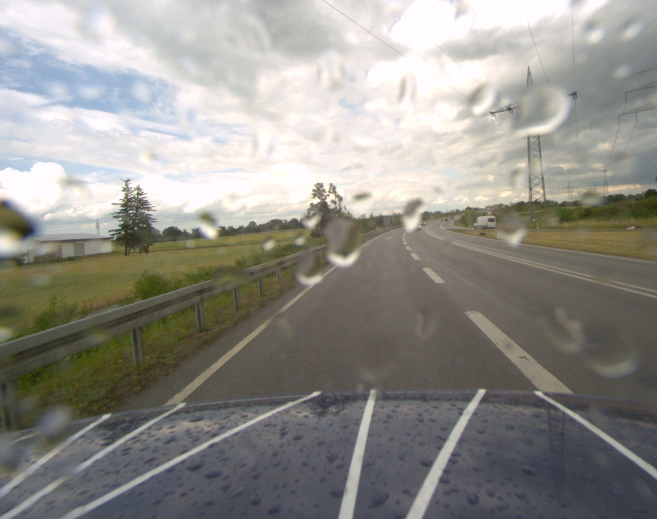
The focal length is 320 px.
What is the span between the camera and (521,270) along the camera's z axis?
10.3m

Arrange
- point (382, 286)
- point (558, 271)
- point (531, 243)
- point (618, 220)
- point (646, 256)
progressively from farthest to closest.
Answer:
point (618, 220), point (531, 243), point (646, 256), point (558, 271), point (382, 286)

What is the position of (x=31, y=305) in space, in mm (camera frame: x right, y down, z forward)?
(-17896, 2672, 22963)

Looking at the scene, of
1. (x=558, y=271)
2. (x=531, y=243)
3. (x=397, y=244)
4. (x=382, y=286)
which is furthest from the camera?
(x=397, y=244)

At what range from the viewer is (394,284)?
29.7 ft

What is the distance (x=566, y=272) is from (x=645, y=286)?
259cm

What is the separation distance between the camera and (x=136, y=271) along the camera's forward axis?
39.5 meters

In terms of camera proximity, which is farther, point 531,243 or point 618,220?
point 618,220

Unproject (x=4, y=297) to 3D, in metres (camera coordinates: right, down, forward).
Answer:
(-23.96, 2.63, 28.40)

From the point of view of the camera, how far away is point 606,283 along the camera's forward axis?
745 cm

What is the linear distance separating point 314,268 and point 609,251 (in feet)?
51.6

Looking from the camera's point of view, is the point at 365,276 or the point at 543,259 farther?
the point at 543,259

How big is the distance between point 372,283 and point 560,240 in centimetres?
2157

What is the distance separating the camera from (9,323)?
1842 centimetres

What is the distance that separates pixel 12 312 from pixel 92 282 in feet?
40.6

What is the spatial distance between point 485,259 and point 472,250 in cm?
481

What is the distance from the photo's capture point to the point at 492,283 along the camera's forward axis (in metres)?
8.35

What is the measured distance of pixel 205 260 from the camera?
4486 centimetres

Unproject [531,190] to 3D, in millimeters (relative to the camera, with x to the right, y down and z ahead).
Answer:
(40966, -13739, 58135)

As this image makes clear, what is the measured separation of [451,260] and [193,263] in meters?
37.5

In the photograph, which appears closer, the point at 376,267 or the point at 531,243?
the point at 376,267

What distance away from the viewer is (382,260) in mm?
15071

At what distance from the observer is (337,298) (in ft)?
25.4
